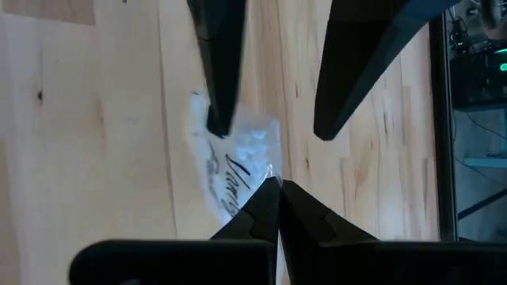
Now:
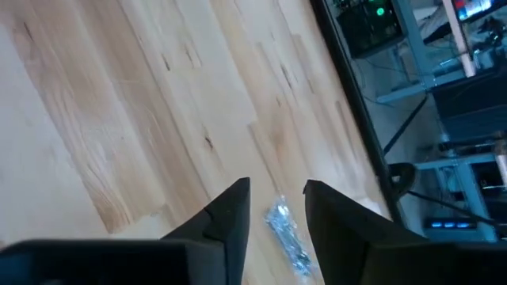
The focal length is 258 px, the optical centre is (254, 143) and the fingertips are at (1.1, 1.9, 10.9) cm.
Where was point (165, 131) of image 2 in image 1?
[280, 145]
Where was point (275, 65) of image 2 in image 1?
[378, 111]
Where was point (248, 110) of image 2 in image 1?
[345, 145]
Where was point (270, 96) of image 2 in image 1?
[366, 138]
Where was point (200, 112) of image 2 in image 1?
[308, 134]
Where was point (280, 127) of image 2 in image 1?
[366, 167]
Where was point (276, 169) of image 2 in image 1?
[351, 201]
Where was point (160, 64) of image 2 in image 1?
[292, 90]
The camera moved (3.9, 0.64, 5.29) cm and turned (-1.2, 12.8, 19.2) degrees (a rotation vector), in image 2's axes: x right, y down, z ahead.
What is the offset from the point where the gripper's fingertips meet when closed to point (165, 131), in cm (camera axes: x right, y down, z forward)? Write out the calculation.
Same point in image 1: (280, 145)
Lens distortion: small
Corrected for the turn = (280, 145) rotated by (1.2, -12.8, -19.2) degrees = (221, 141)
Parallax in x = 221 - 165 = 56 px
Pixels from centre = 221 - 254 = -33 px
Depth = (focal length * move right - pixels from centre * move ahead) / parallax = (258 * 3.9 - (-33) * 5.29) / 56 = (1006.2 - (-174.57)) / 56 = 1180.77 / 56 = 21.1 cm
Right of the camera = (x - centre x) * depth / focal length = (165 - 254) * 21.1 / 258 = -7.3 cm
Down from the camera = (y - centre y) * depth / focal length = (131 - 143) * 21.1 / 258 = -1.0 cm
Offset = (right, down, depth) - fingertips = (-7.3, -1.0, 21.1) - (1.1, 1.9, 10.9) = (-8.4, -2.9, 10.2) cm
Between the fingers? no
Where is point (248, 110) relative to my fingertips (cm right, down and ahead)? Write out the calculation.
Same point in image 1: (345, 145)
Lens distortion: small
Corrected for the turn = (345, 145) rotated by (1.2, -12.8, -19.2) degrees = (280, 120)
Parallax in x = 280 - 248 = 32 px
Pixels from centre = 280 - 254 = 26 px
Depth = (focal length * move right - pixels from centre * move ahead) / parallax = (258 * 3.9 - 26 * 5.29) / 32 = (1006.2 - 137.54) / 32 = 868.66 / 32 = 27.1 cm
Right of the camera = (x - centre x) * depth / focal length = (248 - 254) * 27.1 / 258 = -0.6 cm
Down from the camera = (y - centre y) * depth / focal length = (110 - 143) * 27.1 / 258 = -3.5 cm
Offset = (right, down, depth) - fingertips = (-0.6, -3.5, 27.1) - (1.1, 1.9, 10.9) = (-1.7, -5.4, 16.2) cm
Between the fingers? no
